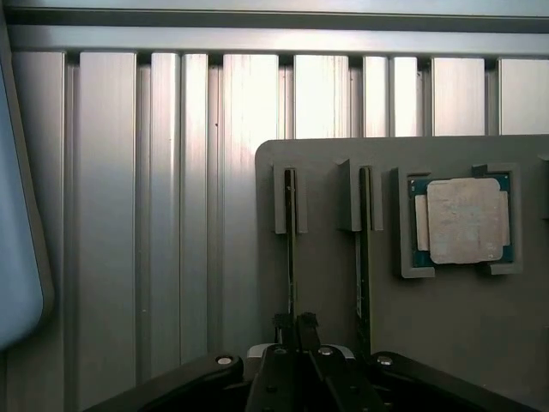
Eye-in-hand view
Give me the range from the camera to pixel <544, 278>. Give it in centimeters. No need to be exact. Answer: 19 cm
Can you tell how far the ram at <291, 249> is from the camera (centimeters)? No need to be exact. Answer: 17 cm
Along the viewing direction, how far away is the square silver processor at <463, 221> (centimeters)? No need to be exact. Answer: 17 cm
What depth would a depth sensor at the camera report for the ribbed aluminium table at <172, 215> (centimeters)? No need to be exact. Answer: 19 cm
Let me know whether the grey holder at <326, 284> is farther from the camera than 9 cm. (yes/no) Answer: Yes
Tell which is farther away: pixel <519, 140> or pixel <268, 359>. Answer: Pixel <519, 140>
Along the viewing direction, how far away is pixel <288, 21> (centimeters)? No need to be exact. Answer: 19 cm
